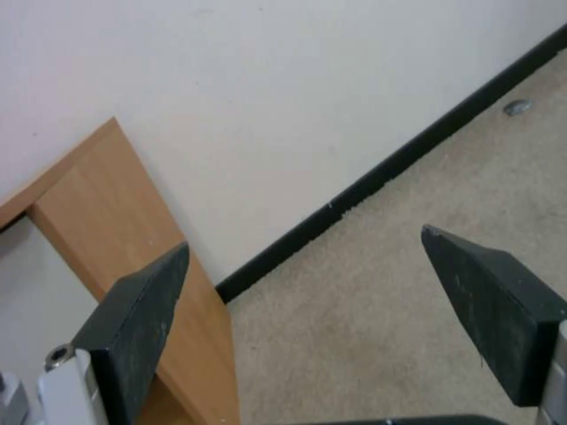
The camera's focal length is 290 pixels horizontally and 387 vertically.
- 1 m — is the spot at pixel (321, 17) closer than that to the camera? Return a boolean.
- true
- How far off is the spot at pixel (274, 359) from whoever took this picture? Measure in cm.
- Its depth is about 62.0 cm.
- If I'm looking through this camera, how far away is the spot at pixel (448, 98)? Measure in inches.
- Maybe 32.5 in.
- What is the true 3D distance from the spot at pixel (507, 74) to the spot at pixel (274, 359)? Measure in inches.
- ~36.0 in
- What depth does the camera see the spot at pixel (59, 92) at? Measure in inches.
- The depth is 22.1 in.
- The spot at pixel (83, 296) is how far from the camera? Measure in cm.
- About 34.8 cm.
